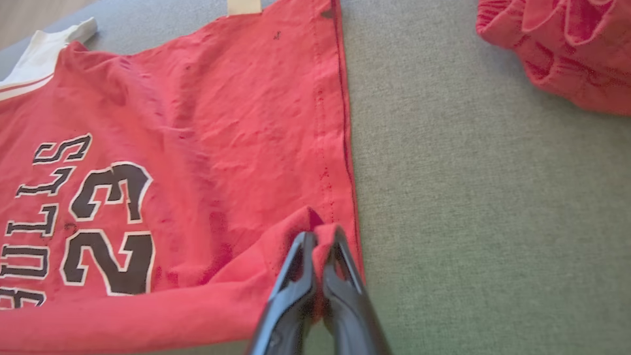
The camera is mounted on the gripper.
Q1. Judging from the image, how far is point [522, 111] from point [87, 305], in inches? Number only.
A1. 10.2

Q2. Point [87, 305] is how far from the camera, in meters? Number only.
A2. 0.168

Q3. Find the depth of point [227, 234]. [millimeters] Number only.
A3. 190

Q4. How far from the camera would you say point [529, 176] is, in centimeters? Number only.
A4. 16.1

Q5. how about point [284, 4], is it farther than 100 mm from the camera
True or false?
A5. true

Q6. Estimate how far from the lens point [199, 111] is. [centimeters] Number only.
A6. 23.6

